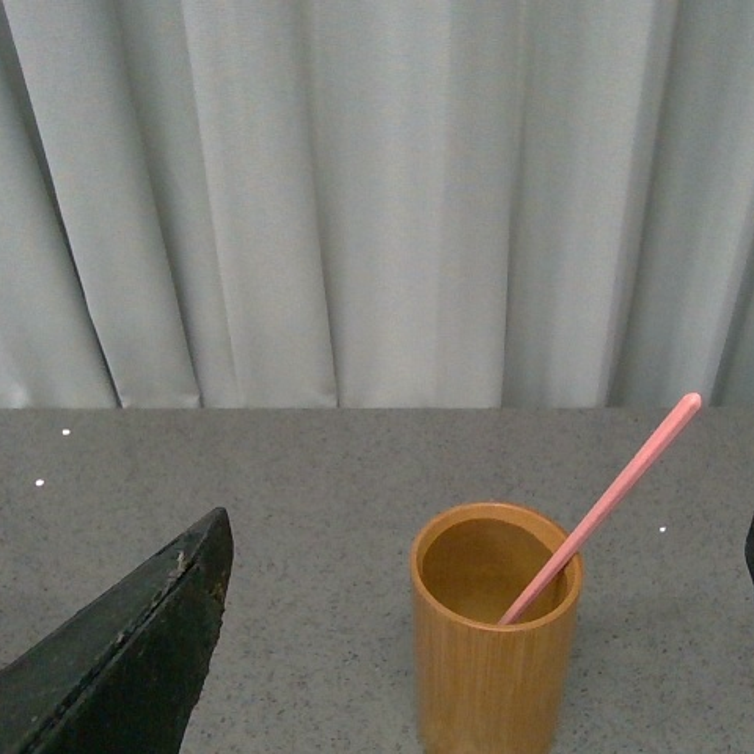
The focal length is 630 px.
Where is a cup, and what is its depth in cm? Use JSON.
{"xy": [490, 679], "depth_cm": 28.6}
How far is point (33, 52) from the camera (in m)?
0.458
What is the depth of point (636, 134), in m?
0.525
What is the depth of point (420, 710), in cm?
34.0
